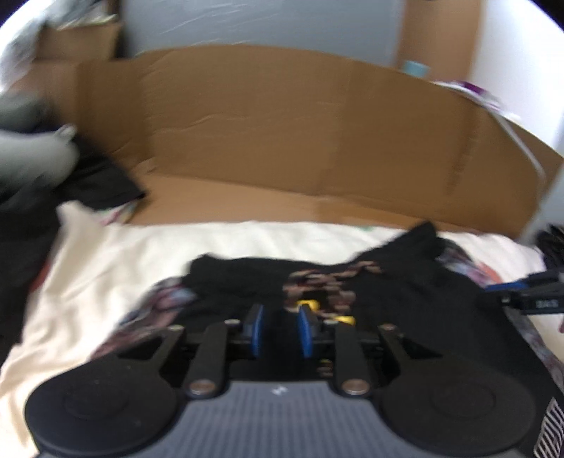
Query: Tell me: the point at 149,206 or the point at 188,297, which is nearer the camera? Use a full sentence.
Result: Of the two, the point at 149,206 and the point at 188,297, the one nearest the camera is the point at 188,297.
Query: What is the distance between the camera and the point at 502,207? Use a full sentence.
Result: In camera coordinates, the point at 502,207 has a depth of 34.8 centimetres.
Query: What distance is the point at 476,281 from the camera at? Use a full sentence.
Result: The distance between the lens and the point at 476,281 is 25.4 centimetres.
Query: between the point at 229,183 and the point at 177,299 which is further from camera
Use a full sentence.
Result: Of the point at 229,183 and the point at 177,299, the camera is farther from the point at 229,183.
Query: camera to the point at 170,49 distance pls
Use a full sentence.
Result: The range from the camera to the point at 170,49 is 27.2 centimetres.
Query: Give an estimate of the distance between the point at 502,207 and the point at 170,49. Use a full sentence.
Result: The vector from the point at 502,207 to the point at 170,49 has a length of 61.4 centimetres.
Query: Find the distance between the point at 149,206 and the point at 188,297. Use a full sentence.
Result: The point at 149,206 and the point at 188,297 sit about 22.5 centimetres from each other.
